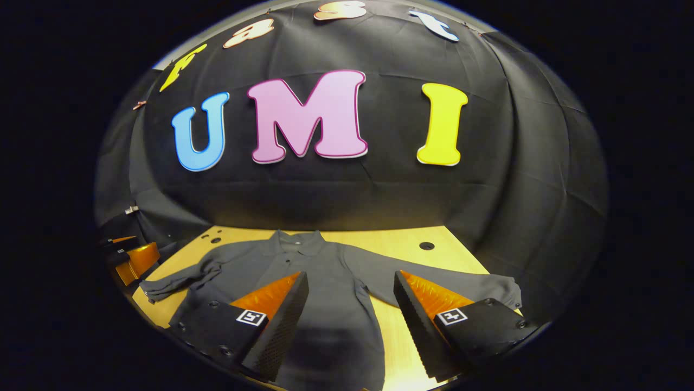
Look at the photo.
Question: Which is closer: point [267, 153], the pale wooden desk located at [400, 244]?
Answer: Point [267, 153]

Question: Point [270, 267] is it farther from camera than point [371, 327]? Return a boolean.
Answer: True

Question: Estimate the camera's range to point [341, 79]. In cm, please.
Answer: ~37.6 cm

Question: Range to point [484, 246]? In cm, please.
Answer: ~57.7 cm

